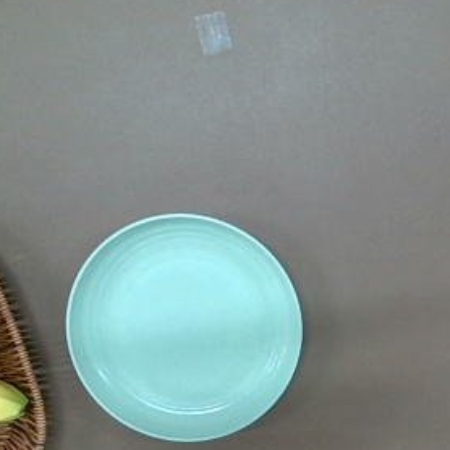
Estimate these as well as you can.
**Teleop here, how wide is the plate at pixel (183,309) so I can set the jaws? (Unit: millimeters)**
roughly 198 mm

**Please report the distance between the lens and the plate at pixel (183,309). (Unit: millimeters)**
roughly 546 mm

